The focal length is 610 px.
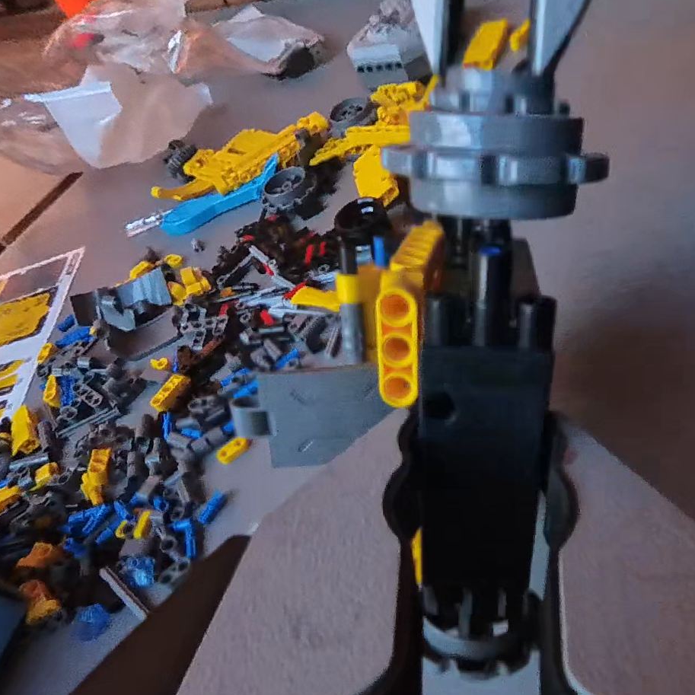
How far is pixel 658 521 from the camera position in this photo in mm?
85

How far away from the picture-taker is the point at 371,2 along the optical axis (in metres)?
0.66

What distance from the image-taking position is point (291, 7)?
0.74 metres

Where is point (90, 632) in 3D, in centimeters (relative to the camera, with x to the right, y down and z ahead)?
(-10.4, 12.3, 26.8)

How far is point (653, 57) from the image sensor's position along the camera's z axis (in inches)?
15.90

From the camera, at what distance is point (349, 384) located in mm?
152

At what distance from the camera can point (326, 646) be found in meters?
0.07

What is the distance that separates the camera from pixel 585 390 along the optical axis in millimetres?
247

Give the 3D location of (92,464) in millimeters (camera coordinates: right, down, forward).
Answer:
(-119, 64, 330)

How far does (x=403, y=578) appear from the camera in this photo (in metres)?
0.08

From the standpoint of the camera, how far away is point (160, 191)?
50.5 cm
